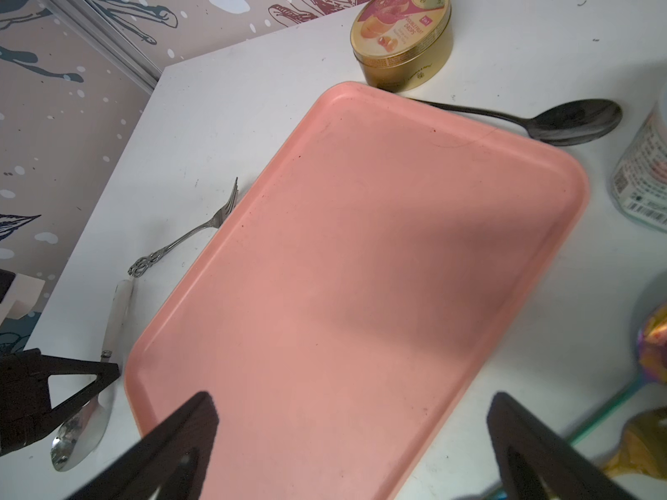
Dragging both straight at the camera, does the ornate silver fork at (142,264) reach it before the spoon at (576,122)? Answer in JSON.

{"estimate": "no"}

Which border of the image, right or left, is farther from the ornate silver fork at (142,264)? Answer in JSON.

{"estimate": "right"}

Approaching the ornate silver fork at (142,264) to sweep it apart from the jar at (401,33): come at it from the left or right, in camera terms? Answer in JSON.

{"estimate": "right"}

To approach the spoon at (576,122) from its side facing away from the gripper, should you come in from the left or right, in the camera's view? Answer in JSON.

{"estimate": "right"}

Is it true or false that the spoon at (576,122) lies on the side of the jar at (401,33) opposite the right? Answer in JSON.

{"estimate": "false"}

